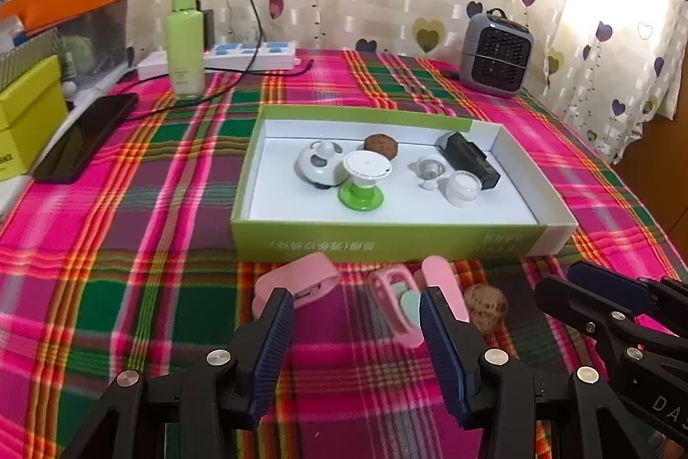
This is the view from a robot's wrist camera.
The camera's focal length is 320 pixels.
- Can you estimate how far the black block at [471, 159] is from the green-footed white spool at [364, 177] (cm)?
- 11.5 cm
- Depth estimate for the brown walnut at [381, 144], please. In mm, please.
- 258 mm
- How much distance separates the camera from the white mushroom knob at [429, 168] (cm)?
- 25.6 cm
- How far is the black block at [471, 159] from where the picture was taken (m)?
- 0.266 m
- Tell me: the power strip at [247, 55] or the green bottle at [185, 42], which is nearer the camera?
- the green bottle
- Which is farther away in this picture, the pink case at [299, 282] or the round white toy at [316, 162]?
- the round white toy
